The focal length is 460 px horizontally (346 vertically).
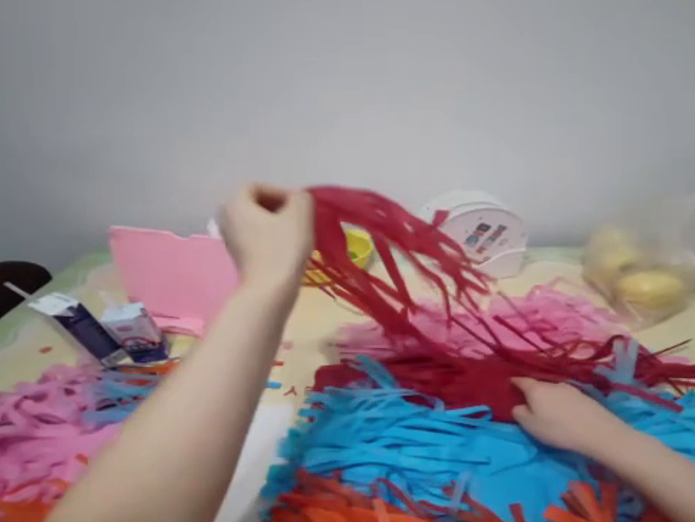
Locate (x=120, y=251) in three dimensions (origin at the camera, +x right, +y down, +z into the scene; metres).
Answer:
(-0.318, -0.013, 0.677)

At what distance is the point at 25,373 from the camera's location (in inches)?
25.38

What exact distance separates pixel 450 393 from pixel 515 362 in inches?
3.44

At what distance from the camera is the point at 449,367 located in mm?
503

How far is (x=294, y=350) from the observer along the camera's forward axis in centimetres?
63.2

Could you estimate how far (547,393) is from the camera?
39.6 centimetres

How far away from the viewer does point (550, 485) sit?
371mm

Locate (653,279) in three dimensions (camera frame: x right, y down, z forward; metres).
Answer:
(0.405, 0.032, 0.596)

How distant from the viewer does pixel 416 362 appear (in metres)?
0.523

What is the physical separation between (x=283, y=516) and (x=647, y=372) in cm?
44.2

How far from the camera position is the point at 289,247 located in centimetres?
31.3

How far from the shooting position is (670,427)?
0.389 metres

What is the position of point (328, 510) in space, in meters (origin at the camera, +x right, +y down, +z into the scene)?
(-0.017, 0.289, 0.354)

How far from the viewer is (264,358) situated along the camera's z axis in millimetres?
282
